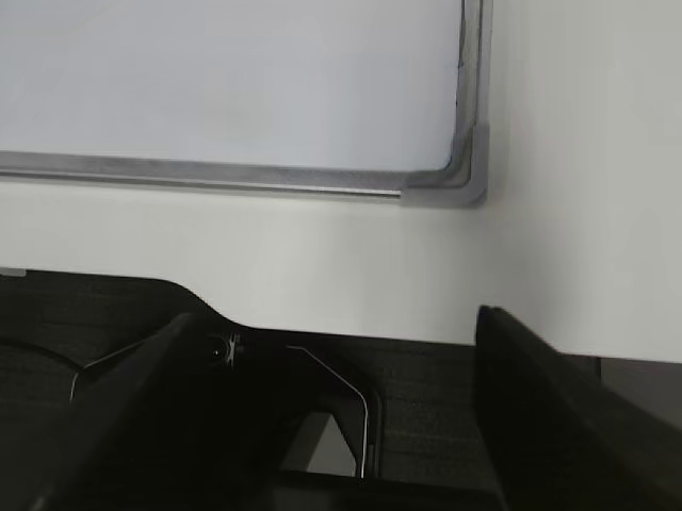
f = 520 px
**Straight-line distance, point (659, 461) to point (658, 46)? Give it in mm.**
305 millimetres.

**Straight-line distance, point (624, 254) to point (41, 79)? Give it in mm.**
367 millimetres.

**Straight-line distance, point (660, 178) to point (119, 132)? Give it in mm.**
316 millimetres.

